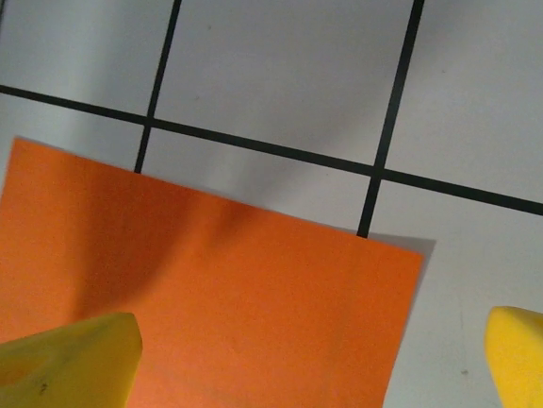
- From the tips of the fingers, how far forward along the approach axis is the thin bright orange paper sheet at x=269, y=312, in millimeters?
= 40
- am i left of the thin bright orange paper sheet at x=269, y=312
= No
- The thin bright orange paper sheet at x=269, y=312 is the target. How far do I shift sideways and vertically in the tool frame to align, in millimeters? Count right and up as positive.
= -15, -32
